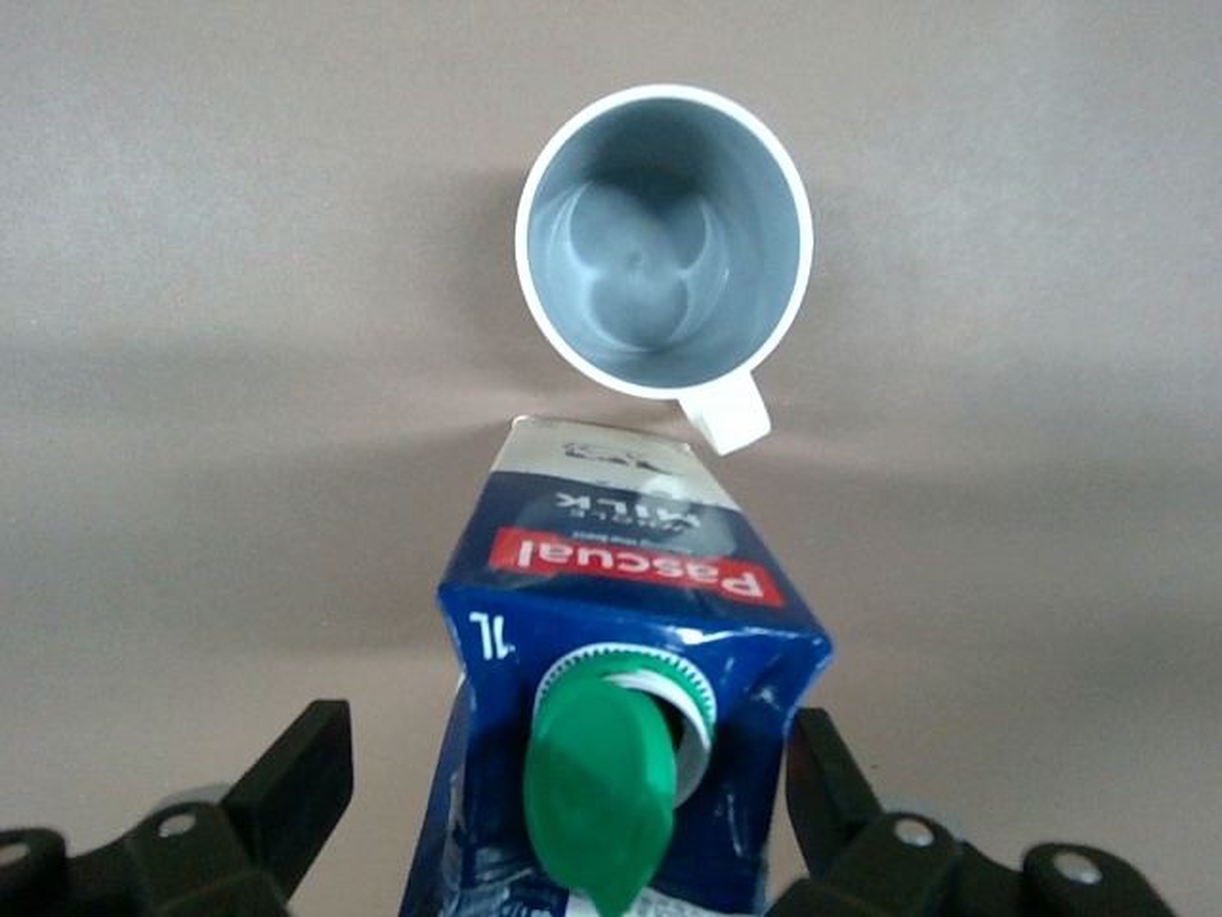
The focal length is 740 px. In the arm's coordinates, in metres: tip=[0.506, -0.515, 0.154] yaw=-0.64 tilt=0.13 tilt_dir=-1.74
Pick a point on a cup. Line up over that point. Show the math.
Cup: at (663, 237)
Where the gripper would land: (570, 746)
Error right in the picture ≈ 0.040 m
Error up in the picture ≈ 0.123 m
Picture right, in the arm's axes = (cos(yaw), sin(yaw)) = (cos(-0.64), sin(-0.64)) = (0.802, -0.597)
Picture up, in the arm's axes = (-sin(yaw), cos(yaw)) = (0.597, 0.802)
Move = error right × picture right + error up × picture up = 0.040 × (0.802, -0.597) + 0.123 × (0.597, 0.802) = (0.106, 0.075) m
New position = tip + move = (0.506, -0.515) + (0.106, 0.075) = (0.612, -0.440) m
Distance to move = √(0.106² + 0.075²) = 0.130 m
Lined up before moving (within 0.02 m)? 0.130 ≥ 0.02, so no
